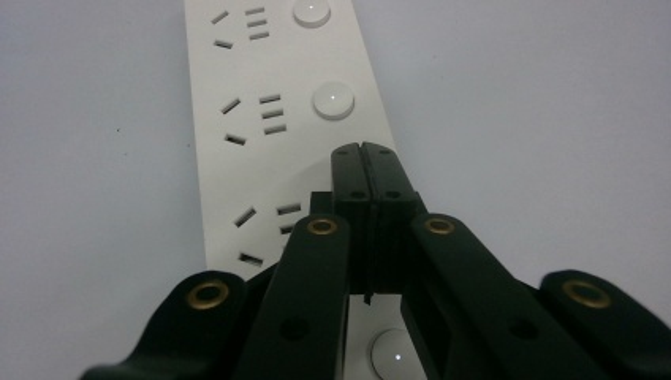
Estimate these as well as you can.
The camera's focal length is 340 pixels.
<question>What distance is the round white switch button at x=333, y=98 from the camera at? Answer in cm. Answer in a sentence.</question>
<answer>In camera coordinates, the round white switch button at x=333, y=98 has a depth of 12.2 cm.</answer>
<question>Is pixel x=399, y=352 farther from the camera than pixel x=211, y=78? Write 1 for yes and 0 for no.</question>
<answer>0</answer>
<question>how far away is the strip at x=261, y=135 from the camera in this shot
Answer in cm. Answer in a sentence.</question>
<answer>From where the picture was taken, the strip at x=261, y=135 is about 12.0 cm away.</answer>
<question>Can you see whether pixel x=49, y=171 or pixel x=209, y=298 is farther from the camera? Answer in a sentence.</question>
<answer>Of pixel x=49, y=171 and pixel x=209, y=298, the camera is farther from pixel x=49, y=171.</answer>
